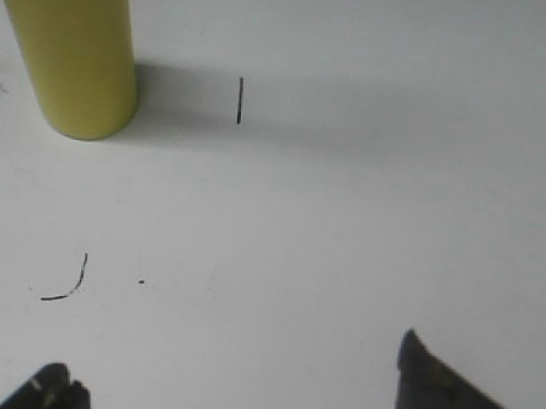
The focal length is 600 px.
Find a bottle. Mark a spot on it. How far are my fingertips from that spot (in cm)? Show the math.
Where the fingertips would meet: at (243, 403), depth ≈ 11.7 cm
Bottle: at (68, 9), depth ≈ 28.9 cm
Ahead = object depth - fingertip depth = 28.9 - 11.7 = 17.2 cm
Right of the fingertips ≈ -7.8 cm
Down from the fingertips ≈ -14.0 cm
Total distance = sqrt(ahead^2 + right^2 + down^2) = sqrt(17.2^2 + (-7.8)^2 + (-14.0)^2) = 23.5 cm
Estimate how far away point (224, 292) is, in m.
0.355
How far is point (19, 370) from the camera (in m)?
0.328
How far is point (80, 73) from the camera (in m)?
0.330
